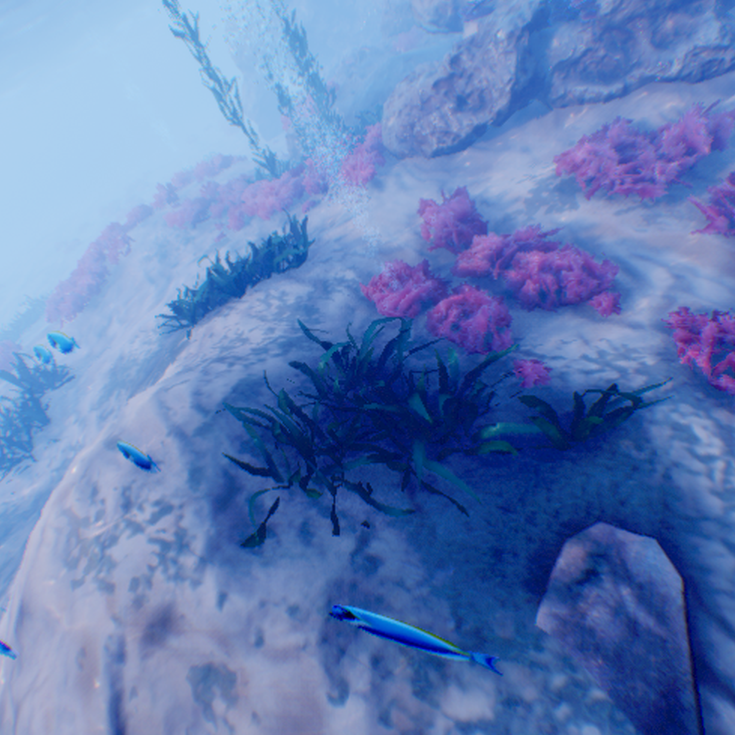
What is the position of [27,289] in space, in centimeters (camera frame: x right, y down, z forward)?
(-2501, -577, 3409)

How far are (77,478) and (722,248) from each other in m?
8.79

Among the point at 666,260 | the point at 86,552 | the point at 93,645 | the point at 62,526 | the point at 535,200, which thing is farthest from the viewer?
the point at 535,200

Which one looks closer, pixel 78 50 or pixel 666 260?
pixel 666 260

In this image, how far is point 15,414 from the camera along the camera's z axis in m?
12.9

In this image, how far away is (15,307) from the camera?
3135 centimetres

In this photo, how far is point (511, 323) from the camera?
6793 millimetres

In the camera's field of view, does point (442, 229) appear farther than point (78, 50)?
No

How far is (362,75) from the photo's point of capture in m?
18.7

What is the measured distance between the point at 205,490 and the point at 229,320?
4168mm

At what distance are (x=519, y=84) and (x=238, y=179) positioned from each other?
12.2 metres

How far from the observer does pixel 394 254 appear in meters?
9.03

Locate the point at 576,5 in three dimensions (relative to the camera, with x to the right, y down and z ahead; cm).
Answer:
(400, -697, 919)

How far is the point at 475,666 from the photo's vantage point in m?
3.74

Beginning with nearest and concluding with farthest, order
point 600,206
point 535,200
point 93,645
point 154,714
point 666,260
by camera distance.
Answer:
point 154,714 → point 93,645 → point 666,260 → point 600,206 → point 535,200

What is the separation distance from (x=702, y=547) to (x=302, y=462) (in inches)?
141

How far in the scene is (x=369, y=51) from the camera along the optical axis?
64.7 feet

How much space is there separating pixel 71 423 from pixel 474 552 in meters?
10.8

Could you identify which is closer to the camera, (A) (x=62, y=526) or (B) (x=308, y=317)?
(A) (x=62, y=526)

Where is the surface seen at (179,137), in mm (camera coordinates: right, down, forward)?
(-25558, -31230, 63083)

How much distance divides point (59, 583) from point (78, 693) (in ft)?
3.35

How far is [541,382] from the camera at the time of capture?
5.68 metres

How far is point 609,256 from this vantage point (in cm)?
719
